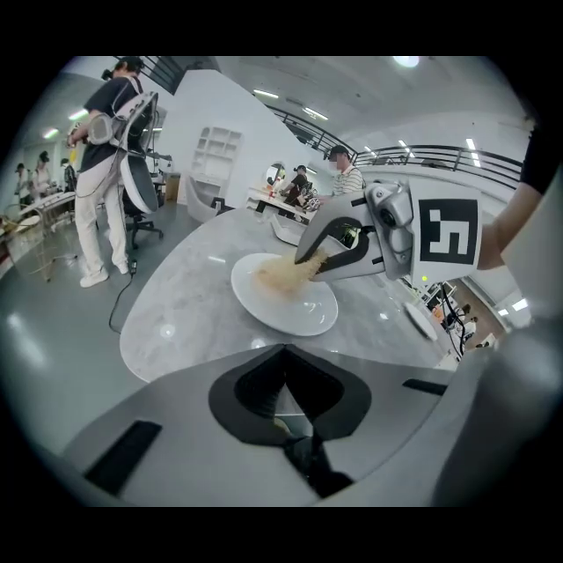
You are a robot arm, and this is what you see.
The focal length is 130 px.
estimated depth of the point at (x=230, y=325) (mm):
119
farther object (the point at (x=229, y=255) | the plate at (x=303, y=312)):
point at (x=229, y=255)
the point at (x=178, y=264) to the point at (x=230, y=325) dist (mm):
112
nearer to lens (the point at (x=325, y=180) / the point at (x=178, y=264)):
point at (x=178, y=264)
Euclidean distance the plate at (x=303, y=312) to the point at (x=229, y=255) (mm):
146
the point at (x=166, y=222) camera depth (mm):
1582
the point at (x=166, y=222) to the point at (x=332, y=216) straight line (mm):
2496
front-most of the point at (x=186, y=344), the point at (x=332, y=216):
point at (x=186, y=344)
